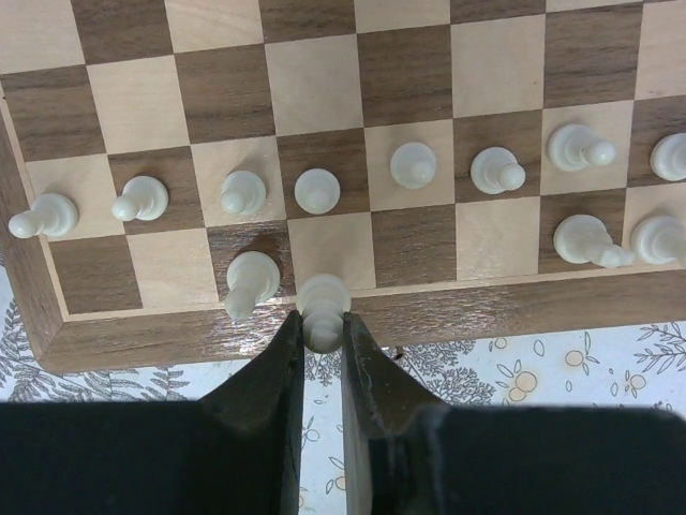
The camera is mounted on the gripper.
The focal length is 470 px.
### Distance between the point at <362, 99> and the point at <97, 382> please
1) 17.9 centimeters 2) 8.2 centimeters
1

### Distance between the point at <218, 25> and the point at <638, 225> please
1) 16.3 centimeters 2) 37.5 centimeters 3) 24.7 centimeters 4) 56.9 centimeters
1

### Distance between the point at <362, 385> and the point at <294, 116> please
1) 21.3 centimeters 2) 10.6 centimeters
2

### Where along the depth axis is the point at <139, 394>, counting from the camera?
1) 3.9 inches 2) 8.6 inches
2

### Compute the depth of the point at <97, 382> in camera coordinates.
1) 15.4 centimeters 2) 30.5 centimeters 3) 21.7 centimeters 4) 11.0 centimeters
3

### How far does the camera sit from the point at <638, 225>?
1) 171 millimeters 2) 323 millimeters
1

